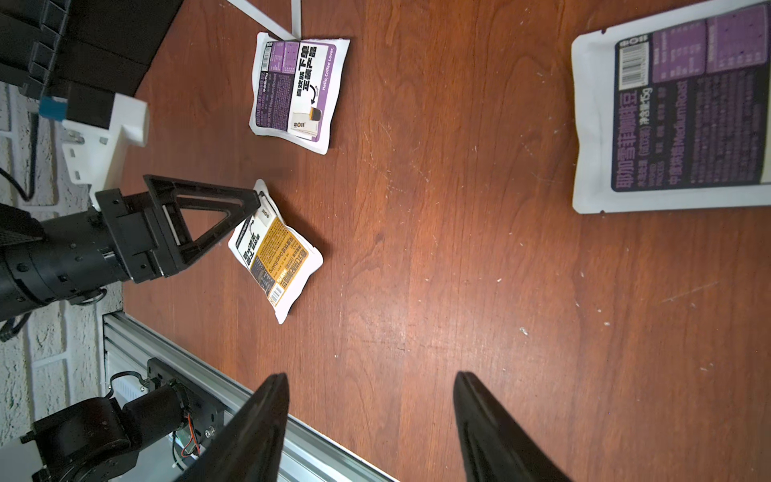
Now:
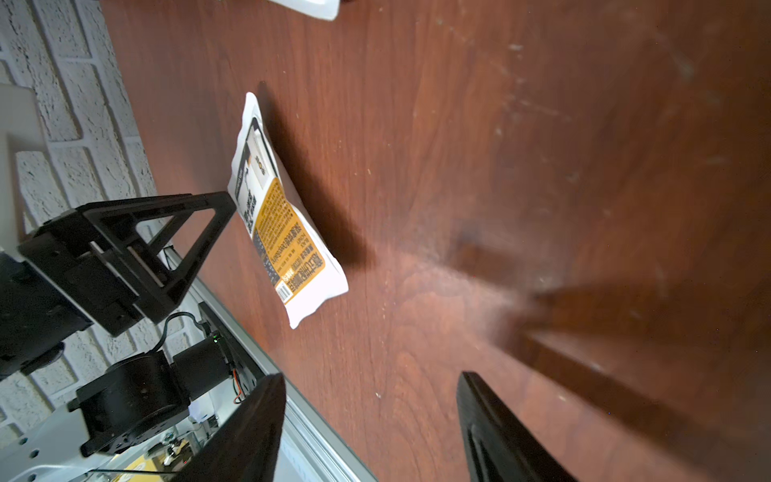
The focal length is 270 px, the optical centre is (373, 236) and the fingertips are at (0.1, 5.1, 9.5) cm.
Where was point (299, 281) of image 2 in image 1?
[290, 275]
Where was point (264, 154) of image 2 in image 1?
[268, 206]
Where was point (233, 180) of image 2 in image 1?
[238, 231]
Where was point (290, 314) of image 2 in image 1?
[277, 314]
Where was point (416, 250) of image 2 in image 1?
[358, 250]
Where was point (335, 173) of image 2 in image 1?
[317, 218]
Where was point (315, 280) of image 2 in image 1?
[301, 269]
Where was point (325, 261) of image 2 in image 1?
[308, 252]
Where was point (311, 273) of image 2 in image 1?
[299, 265]
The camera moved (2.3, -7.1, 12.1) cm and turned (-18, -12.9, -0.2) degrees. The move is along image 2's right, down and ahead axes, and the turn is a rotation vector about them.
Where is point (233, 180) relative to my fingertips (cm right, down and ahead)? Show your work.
Match in image 1: (238, 231)
Lens distortion: small
Corrected for the turn = (238, 231) rotated by (18, 12.9, 0.2) degrees = (303, 146)
Shift in x = 303 - 233 = 70 px
Pixels from centre = 303 - 373 = -70 px
Depth = (focal length * move right - pixels from centre * move ahead) / shift = (270 * 2.3 - (-70) * 12.1) / 70 = (621 - (-847)) / 70 = 1468 / 70 = 21.0 cm
Right of the camera: about -10.8 cm
Down from the camera: about -4.0 cm
Offset = (right, down, depth) - fingertips = (-10.8, -4.0, 21.0) - (0.1, 5.1, 9.5) = (-10.9, -9.1, 11.5) cm
Between the fingers? no
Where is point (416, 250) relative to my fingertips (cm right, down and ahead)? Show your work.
Match in image 1: (358, 250)
Lens distortion: small
Corrected for the turn = (358, 250) rotated by (18, 12.9, 0.2) degrees = (420, 163)
Shift in y = 163 - 250 = -87 px
Pixels from centre = 163 - 236 = -73 px
Depth = (focal length * move down - pixels from centre * move ahead) / shift = (270 * (-7.1) - (-73) * 12.1) / (-87) = (-1917 - (-883.3)) / (-87) = -1033.7 / (-87) = 11.9 cm
Right of the camera = (x - centre x) * depth / focal length = (416 - 373) * 11.9 / 270 = 1.9 cm
Down from the camera = (y - centre y) * depth / focal length = (250 - 236) * 11.9 / 270 = 0.6 cm
Offset = (right, down, depth) - fingertips = (1.9, 0.6, 11.9) - (0.1, 5.1, 9.5) = (1.8, -4.5, 2.4) cm
Between the fingers? no
